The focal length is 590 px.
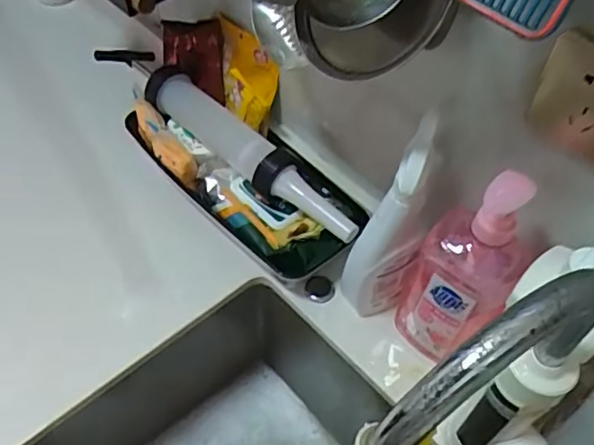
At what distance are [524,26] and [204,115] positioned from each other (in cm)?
48.9

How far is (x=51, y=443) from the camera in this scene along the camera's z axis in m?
0.793

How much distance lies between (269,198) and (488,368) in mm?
477

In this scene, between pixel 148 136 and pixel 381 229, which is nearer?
pixel 381 229

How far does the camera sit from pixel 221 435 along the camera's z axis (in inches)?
31.97

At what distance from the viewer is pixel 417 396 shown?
0.291 m

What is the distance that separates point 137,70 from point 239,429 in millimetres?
527

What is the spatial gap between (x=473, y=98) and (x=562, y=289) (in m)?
0.294

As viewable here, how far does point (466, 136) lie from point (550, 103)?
0.098 meters

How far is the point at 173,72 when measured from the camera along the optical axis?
2.615 feet

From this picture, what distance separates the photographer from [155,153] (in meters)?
0.771

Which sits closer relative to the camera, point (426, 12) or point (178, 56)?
point (426, 12)

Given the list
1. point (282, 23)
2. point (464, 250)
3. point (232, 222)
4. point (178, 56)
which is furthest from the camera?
point (178, 56)

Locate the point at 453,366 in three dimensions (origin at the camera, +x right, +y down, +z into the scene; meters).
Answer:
(0.076, 0.070, 0.285)

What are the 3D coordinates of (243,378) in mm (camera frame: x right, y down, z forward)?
(-80, 232, 874)

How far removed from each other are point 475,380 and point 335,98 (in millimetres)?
537

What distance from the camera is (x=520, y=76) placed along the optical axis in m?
0.489

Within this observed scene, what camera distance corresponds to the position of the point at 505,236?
514 millimetres

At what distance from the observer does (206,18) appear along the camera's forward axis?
32.17 inches

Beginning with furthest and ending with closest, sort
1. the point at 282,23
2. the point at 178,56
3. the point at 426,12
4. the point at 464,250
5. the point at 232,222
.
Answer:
the point at 178,56 → the point at 232,222 → the point at 282,23 → the point at 464,250 → the point at 426,12

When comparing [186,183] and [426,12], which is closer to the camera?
[426,12]

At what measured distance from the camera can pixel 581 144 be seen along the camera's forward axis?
49.6 centimetres

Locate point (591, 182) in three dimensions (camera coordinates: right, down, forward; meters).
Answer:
(0.256, -0.035, 0.509)
